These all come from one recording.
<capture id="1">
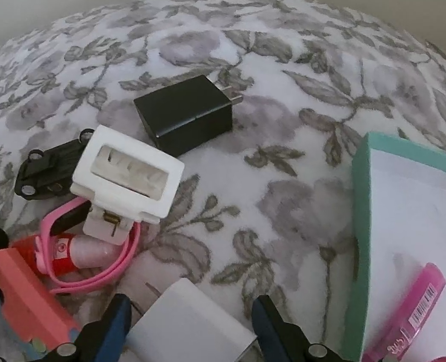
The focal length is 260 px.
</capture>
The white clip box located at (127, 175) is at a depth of 11.8 centimeters.
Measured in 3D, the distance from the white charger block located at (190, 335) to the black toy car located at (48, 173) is 13.1 centimeters.
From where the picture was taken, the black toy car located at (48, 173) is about 14.0 centimeters away.
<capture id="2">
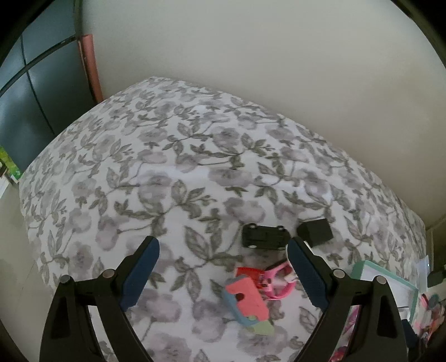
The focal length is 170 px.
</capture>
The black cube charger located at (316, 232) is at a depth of 22.6 centimeters.
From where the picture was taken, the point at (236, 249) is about 23.4 centimeters away.
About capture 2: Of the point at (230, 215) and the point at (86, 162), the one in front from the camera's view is the point at (230, 215).
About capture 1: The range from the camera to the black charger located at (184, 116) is 14.7 centimeters.
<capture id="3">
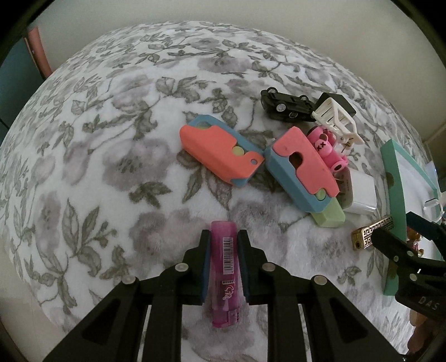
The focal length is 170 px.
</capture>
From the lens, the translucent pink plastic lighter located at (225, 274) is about 10.7 centimeters away.
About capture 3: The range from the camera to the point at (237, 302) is 10.3 centimeters.
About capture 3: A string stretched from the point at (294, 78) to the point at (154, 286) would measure 30.4 centimeters.
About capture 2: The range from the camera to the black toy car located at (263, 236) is 22.3 centimeters.
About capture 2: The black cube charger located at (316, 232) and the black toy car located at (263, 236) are 8.5 centimeters apart.
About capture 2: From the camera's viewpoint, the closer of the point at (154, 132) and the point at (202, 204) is the point at (202, 204).
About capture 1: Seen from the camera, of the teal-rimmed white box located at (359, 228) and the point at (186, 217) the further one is the point at (186, 217).
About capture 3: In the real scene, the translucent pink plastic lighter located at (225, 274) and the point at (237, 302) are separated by 2.4 centimeters, point to point.
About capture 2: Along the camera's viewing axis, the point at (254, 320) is 16.7 centimeters out.
